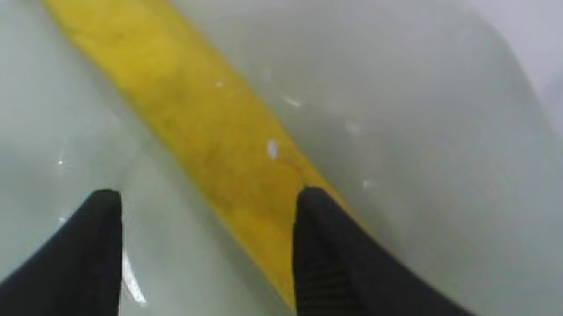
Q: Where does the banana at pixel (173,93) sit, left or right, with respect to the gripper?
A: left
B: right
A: A
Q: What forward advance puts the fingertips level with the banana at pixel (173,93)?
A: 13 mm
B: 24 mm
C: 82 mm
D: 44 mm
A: C
